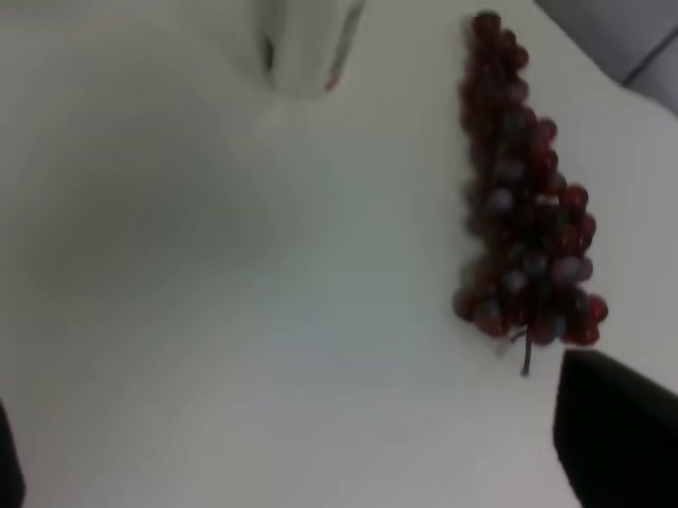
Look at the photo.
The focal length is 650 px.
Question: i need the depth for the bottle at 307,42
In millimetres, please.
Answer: 404 mm

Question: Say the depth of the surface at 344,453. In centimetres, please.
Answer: 39.8 cm

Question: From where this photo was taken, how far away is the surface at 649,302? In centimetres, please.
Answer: 48.9 cm

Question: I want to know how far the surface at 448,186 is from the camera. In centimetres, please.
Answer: 47.4 cm

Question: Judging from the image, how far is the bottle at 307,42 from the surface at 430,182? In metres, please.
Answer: 0.133 m

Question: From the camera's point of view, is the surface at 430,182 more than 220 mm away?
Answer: Yes

